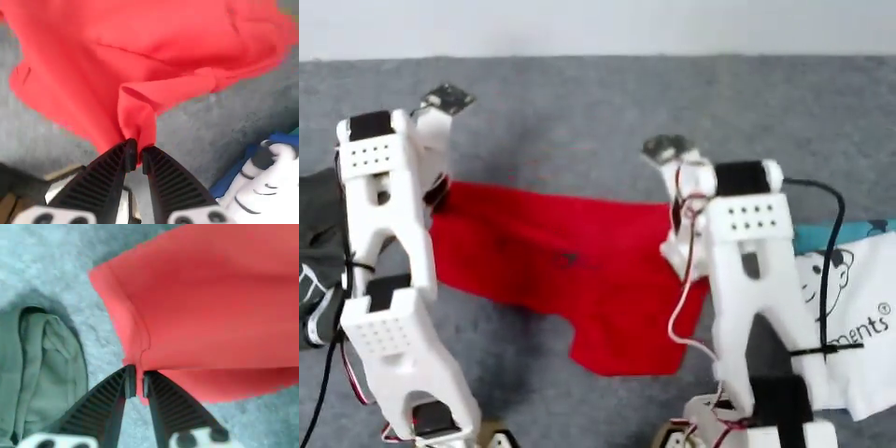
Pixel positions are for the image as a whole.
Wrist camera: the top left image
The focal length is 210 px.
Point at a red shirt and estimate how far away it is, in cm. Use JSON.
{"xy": [140, 65], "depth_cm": 18.5}
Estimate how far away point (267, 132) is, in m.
0.226
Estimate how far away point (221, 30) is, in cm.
17.2
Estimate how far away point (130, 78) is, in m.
0.187
